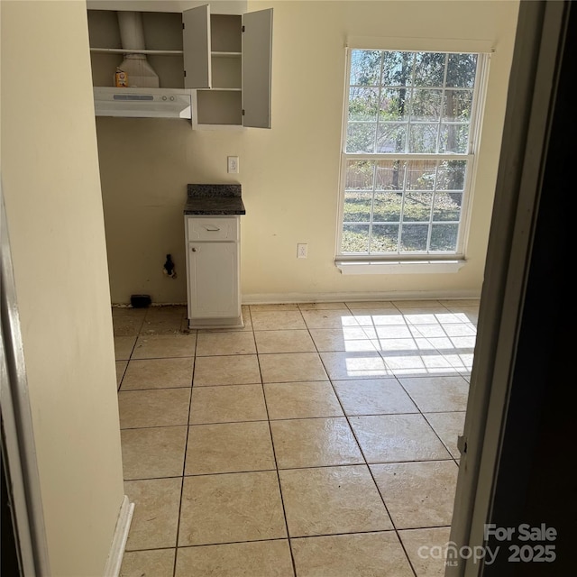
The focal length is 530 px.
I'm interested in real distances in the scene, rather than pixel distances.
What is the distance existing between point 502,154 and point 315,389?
90.0 inches

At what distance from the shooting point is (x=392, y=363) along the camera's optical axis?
3361mm

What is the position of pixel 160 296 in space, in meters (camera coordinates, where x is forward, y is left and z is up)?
(4.28, 1.03, -0.06)

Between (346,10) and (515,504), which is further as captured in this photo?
(346,10)

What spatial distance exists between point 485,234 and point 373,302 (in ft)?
3.56

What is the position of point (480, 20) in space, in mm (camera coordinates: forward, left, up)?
(3932, -1419, 1977)

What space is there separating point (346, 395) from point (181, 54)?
2.52m

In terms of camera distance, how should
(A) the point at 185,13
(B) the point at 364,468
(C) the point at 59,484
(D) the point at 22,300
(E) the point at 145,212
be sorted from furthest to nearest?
(E) the point at 145,212, (A) the point at 185,13, (B) the point at 364,468, (C) the point at 59,484, (D) the point at 22,300

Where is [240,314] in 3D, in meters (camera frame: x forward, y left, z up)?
(3.86, 0.35, -0.19)

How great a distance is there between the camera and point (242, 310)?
13.9ft

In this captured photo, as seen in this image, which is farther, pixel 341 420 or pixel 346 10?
pixel 346 10

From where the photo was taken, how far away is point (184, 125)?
3.90 metres

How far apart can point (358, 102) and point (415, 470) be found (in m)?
2.80

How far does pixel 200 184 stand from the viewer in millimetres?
4027

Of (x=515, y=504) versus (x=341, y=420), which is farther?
(x=341, y=420)

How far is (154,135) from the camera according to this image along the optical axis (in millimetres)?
3902

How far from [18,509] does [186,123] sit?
3.38m

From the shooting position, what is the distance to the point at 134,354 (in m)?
3.40

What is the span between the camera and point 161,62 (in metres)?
3.72

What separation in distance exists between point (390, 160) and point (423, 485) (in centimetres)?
270

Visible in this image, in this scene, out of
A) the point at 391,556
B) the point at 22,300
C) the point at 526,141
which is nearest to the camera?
the point at 526,141

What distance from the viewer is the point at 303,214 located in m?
4.21

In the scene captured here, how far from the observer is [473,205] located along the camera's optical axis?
4352mm
